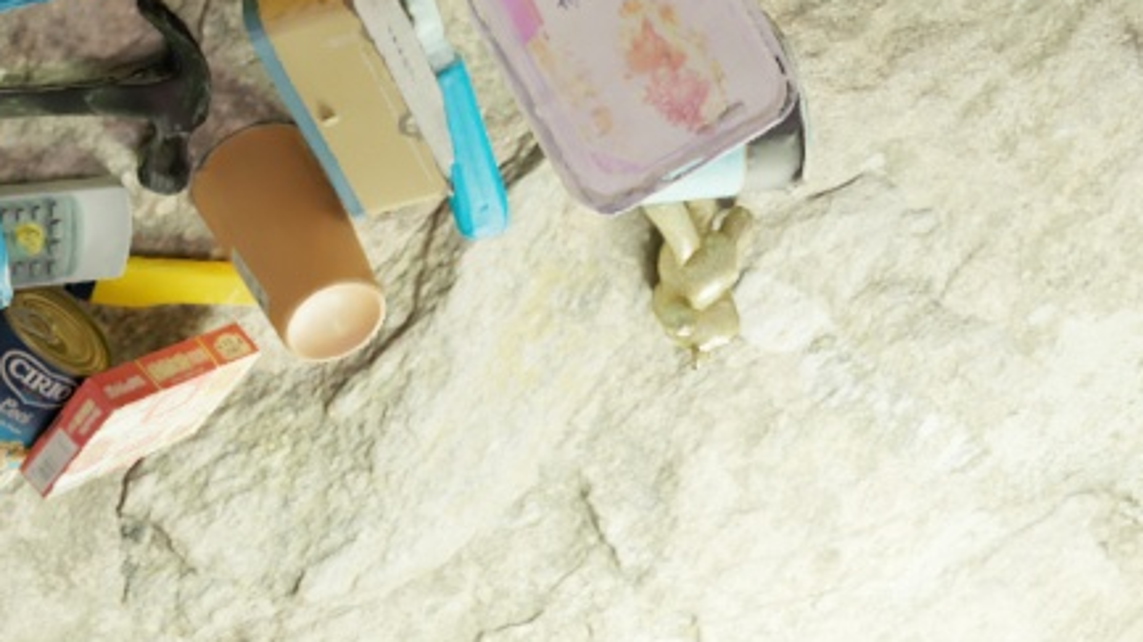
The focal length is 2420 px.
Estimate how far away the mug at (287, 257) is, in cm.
130.6
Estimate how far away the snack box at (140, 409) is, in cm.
134.9
